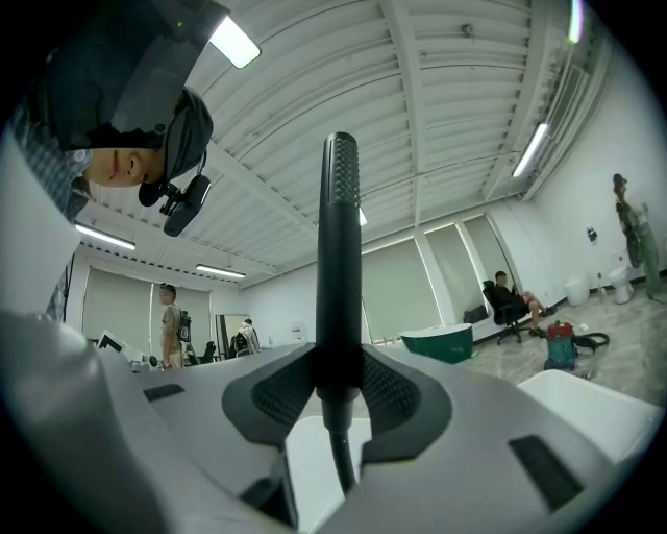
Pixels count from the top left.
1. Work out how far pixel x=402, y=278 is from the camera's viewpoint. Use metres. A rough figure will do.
3.4
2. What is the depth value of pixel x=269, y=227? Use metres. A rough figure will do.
2.8
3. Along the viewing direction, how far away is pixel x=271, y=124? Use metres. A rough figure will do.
1.2
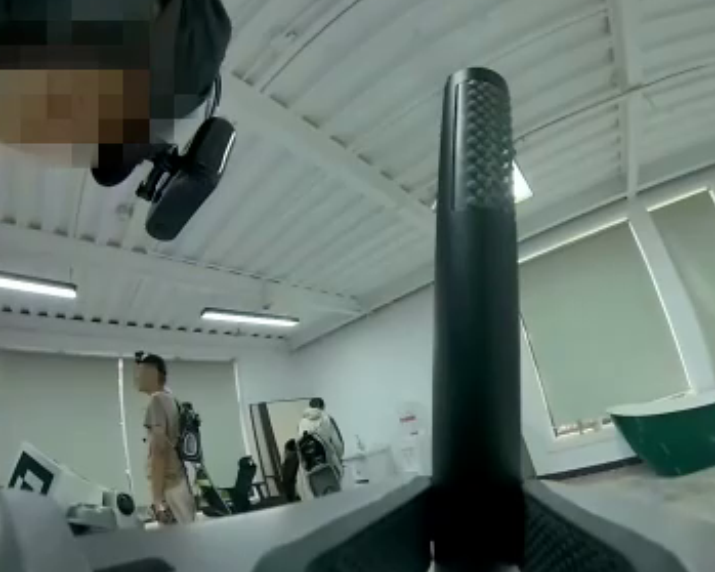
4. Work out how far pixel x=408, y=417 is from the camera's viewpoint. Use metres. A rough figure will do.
3.9
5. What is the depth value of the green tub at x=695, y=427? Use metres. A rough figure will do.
1.3
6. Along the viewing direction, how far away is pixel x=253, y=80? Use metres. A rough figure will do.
1.8
